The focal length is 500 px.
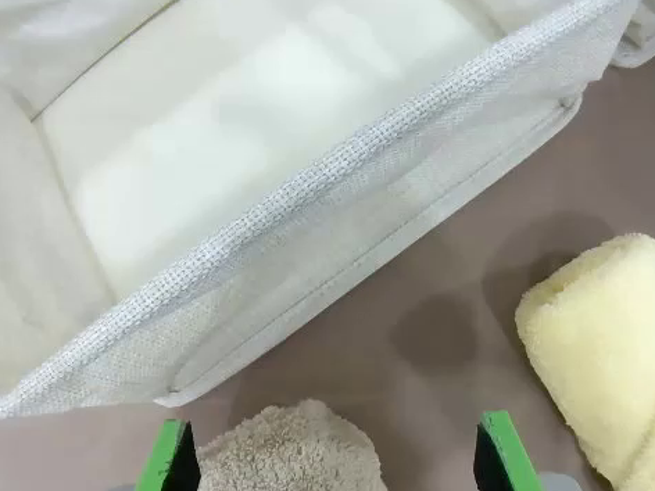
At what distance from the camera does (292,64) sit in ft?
0.866

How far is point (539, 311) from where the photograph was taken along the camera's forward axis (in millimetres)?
185

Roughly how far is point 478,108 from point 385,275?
0.119 m

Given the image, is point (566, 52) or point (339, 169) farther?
point (566, 52)

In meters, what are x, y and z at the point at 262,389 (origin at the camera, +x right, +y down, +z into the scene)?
(-0.032, 0.070, 0.239)

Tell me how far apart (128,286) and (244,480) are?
0.439ft

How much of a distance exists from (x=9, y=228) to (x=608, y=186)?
0.295 metres

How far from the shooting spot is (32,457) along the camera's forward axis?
0.815 feet

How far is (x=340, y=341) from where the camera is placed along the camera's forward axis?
239mm

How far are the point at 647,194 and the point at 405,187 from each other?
154mm

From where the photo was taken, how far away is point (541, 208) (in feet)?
0.781

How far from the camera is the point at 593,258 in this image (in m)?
0.181

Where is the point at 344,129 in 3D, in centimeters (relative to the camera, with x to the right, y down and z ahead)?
(0.9, -5.9, 25.1)

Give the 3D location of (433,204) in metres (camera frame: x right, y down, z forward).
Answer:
(0.050, -0.020, 0.235)

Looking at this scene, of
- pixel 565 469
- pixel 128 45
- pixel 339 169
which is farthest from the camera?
pixel 128 45

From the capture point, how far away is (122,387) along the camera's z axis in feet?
0.536

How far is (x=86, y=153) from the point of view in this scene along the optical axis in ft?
0.886

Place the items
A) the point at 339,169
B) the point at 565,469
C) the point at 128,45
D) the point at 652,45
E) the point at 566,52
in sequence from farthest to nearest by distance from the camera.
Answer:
the point at 128,45, the point at 652,45, the point at 565,469, the point at 566,52, the point at 339,169

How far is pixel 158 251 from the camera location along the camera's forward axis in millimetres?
252

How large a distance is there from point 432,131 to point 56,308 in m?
0.171

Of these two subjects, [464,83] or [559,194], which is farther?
[559,194]

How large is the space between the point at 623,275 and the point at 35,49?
1.026 feet
